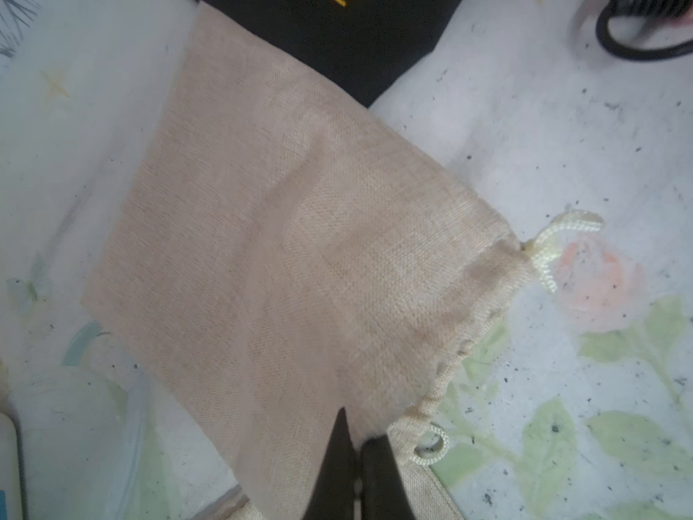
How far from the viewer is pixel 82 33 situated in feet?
0.80

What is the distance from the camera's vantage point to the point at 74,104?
0.25m

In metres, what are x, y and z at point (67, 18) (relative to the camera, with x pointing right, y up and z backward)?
(-0.220, 0.179, -0.250)

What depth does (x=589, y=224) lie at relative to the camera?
0.16 metres

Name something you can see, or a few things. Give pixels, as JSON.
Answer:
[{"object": "beige woven drawstring pouch", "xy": [311, 270]}]

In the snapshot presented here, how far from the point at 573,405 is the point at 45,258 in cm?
37.7

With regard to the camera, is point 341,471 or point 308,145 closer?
point 341,471

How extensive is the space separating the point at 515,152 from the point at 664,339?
118 millimetres

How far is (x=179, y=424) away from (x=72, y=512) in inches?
4.55

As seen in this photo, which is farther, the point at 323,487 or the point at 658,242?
the point at 658,242

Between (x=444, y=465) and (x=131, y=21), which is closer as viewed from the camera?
(x=444, y=465)

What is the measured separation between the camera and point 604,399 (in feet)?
0.52

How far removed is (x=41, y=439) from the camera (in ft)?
0.83

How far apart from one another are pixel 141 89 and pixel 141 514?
0.937 ft

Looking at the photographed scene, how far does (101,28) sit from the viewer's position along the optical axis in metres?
0.24

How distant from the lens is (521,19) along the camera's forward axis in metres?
0.17

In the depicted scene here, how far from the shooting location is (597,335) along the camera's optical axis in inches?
6.20

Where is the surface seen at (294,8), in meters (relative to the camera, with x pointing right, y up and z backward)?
(-0.032, 0.149, -0.193)
